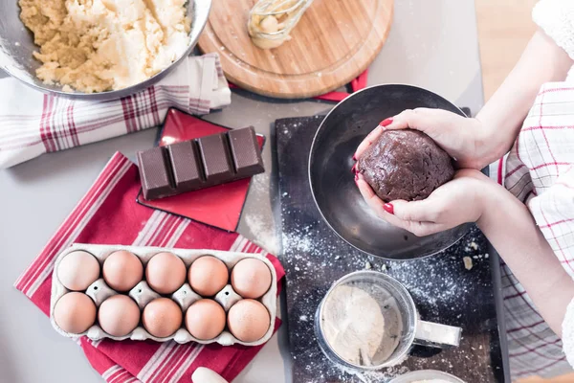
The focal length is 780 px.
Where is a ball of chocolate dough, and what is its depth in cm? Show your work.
Pixel: (405, 166)
Endpoints: (357, 165), (452, 167)
Span in the image = √((452 − 357)² + (167 − 165)²) = 95 px
Actual span ≈ 10.2 cm
Distance from the camera = focal length × actual span / span in the image = 780 × 10.2 / 95 = 83.7 cm
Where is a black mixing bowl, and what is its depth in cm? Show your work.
Pixel: (342, 177)
Endpoints: (359, 91), (378, 256)
Span in the image = √((378 − 359)² + (256 − 91)²) = 166 px
Actual span ≈ 19.5 cm
Distance from the camera = focal length × actual span / span in the image = 780 × 19.5 / 166 = 91.6 cm
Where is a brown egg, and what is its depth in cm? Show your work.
Pixel: (249, 320)
Endpoints: (231, 306), (264, 333)
Span in the image = √((264 − 231)² + (333 − 306)²) = 43 px
Actual span ≈ 4.6 cm
Distance from the camera = focal length × actual span / span in the image = 780 × 4.6 / 43 = 83.4 cm
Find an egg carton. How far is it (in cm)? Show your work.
Pixel: (149, 295)
Endpoints: (52, 287), (275, 299)
Span in the image = √((275 − 52)² + (299 − 287)²) = 223 px
Actual span ≈ 24.4 cm
Distance from the camera = focal length × actual span / span in the image = 780 × 24.4 / 223 = 85.3 cm
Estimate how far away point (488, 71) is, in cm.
107.1
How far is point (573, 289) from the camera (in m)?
0.81
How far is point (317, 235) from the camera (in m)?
0.94
